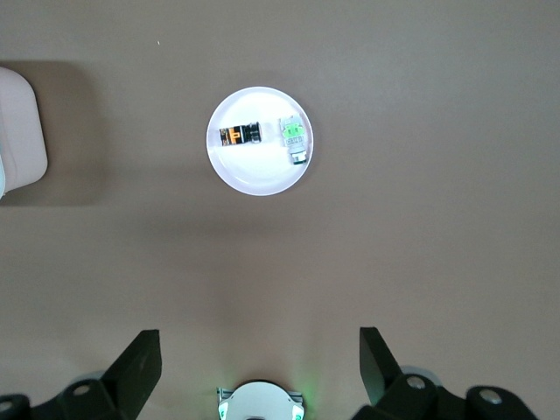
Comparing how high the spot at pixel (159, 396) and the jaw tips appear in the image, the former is lower.
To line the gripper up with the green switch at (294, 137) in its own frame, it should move 3.5 centimeters to the right and 13.5 centimeters up.
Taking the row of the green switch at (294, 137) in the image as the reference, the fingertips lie below it.
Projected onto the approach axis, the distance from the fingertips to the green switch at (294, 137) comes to 41.8 centimeters.
